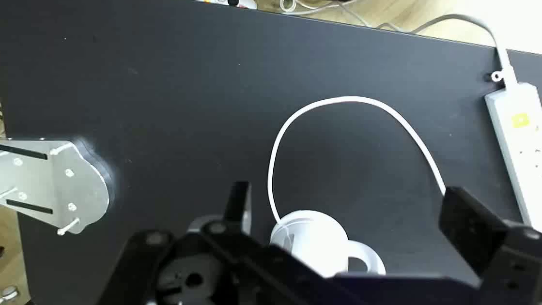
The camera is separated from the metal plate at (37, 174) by 25.3 inches.
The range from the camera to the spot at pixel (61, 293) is 30.6 inches.
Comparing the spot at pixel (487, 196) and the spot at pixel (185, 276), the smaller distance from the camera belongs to the spot at pixel (185, 276).
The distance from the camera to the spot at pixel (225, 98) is 22.0 inches.
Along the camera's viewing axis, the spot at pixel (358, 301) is 2.9 inches out.
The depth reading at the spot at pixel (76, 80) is 23.4 inches.
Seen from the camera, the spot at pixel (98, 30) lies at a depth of 22.0 inches.
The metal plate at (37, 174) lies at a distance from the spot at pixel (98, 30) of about 11.2 inches.
